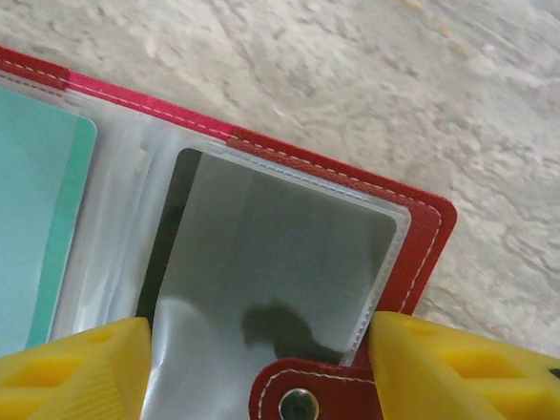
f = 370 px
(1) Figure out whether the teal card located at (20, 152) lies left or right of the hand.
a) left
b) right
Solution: a
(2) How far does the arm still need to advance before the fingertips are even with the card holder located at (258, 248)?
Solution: 7 mm
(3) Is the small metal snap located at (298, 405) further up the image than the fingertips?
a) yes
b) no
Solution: b
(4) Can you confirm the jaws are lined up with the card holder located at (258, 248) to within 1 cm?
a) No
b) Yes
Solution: a
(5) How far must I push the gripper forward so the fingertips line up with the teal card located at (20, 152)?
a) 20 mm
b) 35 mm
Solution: a
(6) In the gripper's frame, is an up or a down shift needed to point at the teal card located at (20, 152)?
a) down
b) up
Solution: b
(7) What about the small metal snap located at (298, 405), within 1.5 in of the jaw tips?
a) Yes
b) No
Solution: a
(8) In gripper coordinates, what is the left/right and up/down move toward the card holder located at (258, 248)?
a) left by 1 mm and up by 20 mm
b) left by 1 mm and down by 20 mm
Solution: a
